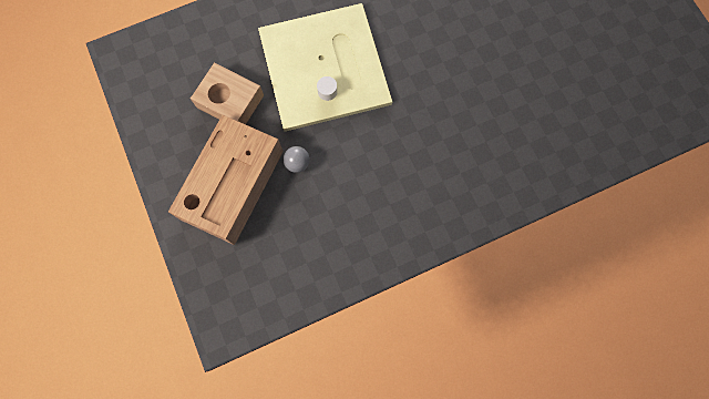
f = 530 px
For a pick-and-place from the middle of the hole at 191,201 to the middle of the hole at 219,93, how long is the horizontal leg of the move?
roughly 17.9 centimeters
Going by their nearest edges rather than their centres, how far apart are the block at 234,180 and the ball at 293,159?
roughly 1.0 centimeters
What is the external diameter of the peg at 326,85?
roughly 3.1 centimeters
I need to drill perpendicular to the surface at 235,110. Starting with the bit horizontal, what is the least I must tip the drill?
roughly 89 deg
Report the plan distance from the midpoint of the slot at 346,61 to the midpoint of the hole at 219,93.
roughly 20.8 centimeters
